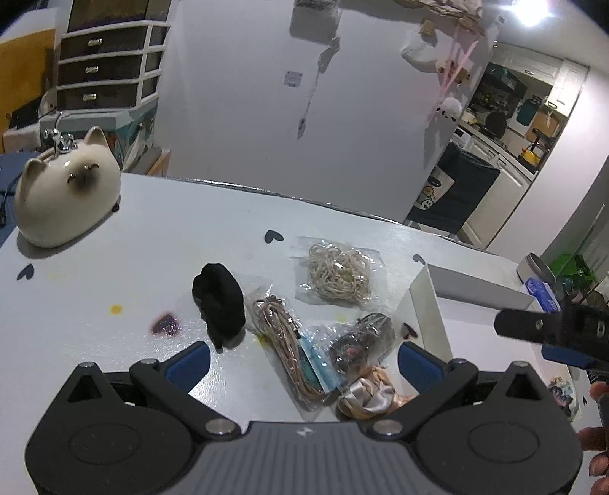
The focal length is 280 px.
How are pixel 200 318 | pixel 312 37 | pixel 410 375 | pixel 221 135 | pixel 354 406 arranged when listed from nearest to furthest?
pixel 410 375 → pixel 354 406 → pixel 200 318 → pixel 312 37 → pixel 221 135

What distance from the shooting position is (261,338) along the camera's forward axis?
28.6cm

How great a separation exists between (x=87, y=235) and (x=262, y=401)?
1.019 ft

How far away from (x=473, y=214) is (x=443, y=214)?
3.569 ft

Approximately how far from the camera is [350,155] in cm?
102.3

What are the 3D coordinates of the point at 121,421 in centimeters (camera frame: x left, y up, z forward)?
(4.4, -3.4, 5.2)

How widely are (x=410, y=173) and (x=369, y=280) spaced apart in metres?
0.931

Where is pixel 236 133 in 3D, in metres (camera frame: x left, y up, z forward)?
(0.248, 0.537, 0.931)

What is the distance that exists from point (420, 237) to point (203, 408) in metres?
0.535

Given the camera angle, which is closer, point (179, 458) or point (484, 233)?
point (179, 458)

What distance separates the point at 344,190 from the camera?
3.730 ft

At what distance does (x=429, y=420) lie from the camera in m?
0.057

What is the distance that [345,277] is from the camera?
0.345 meters

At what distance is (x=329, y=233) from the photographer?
439mm

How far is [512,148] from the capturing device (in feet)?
6.564

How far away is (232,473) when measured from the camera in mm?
43

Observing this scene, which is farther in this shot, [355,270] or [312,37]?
[312,37]

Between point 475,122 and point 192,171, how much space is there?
263.8 centimetres

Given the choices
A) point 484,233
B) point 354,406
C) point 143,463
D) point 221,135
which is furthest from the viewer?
point 484,233

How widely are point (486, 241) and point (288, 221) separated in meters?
2.086

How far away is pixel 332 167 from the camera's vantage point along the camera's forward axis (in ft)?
3.467

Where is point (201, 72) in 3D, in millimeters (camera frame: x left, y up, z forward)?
(351, 710, 739)

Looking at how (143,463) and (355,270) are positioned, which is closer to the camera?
(143,463)
